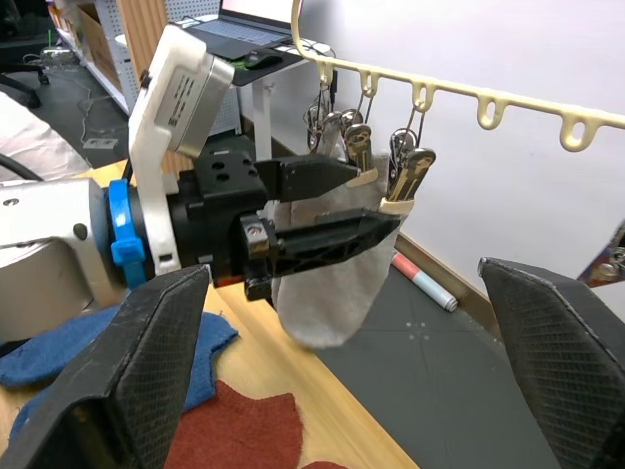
Is pixel column 562, row 403 less than 50 mm away from where the picture was taken? Return a boolean. -> False
What depth does the camera see the grey sock at column 328, row 306 at? Give it in millimeters. Reply in plain English. -> 318 mm from the camera.
Find the distance between pixel column 611, row 422 and the grey sock at column 328, row 306. Give it in millimeters. Reply in plain English. -> I'd say 261 mm.
Checking: how far is pixel column 571, row 325 from my camera right now? Give it in millimeters. Reply in plain English. -> Roughly 69 mm.
what is distance of pixel column 493, row 283 to the camera
Give it in millimeters. Reply in plain English. -> It's about 103 mm away.
How far is pixel column 562, row 403 to pixel column 79, row 293? Give it in millimeters. Reply in plain English. -> About 165 mm.
